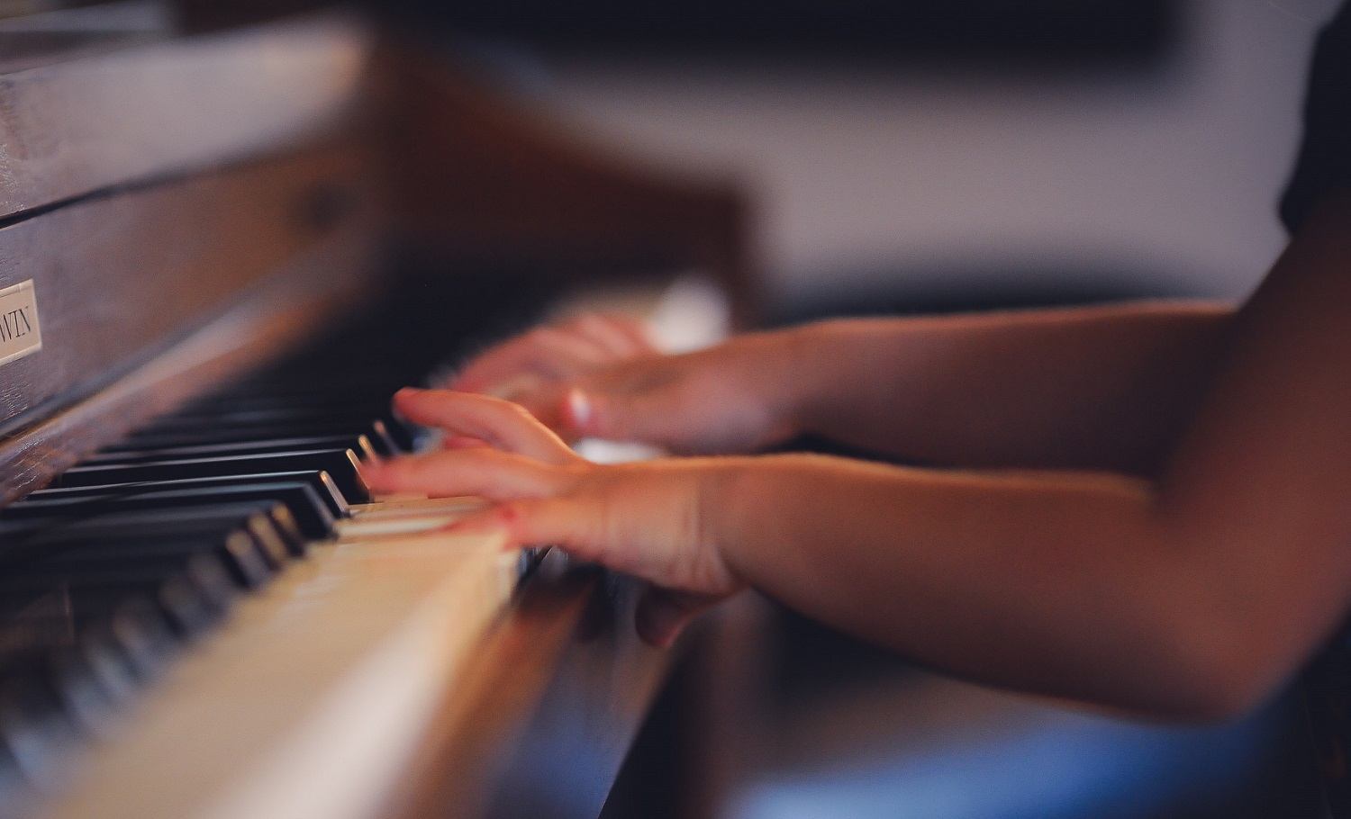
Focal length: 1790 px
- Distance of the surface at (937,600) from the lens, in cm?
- 48.0cm
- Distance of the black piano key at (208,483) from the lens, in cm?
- 48.9cm
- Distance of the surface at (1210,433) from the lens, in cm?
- 46.6cm
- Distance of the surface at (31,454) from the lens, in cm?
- 50.5cm
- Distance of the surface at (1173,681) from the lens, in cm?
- 46.3cm
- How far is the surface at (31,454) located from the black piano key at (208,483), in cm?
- 5.7cm
